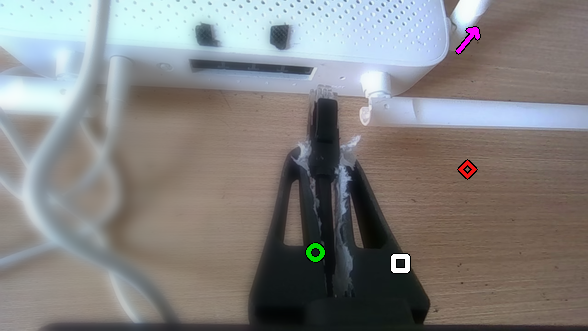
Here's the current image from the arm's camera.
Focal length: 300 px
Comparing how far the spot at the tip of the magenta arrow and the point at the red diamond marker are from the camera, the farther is the spot at the tip of the magenta arrow.
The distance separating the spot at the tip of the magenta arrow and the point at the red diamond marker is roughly 0.098 metres.
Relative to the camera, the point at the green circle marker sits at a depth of 0.079 metres.
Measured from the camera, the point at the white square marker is 0.078 metres away.
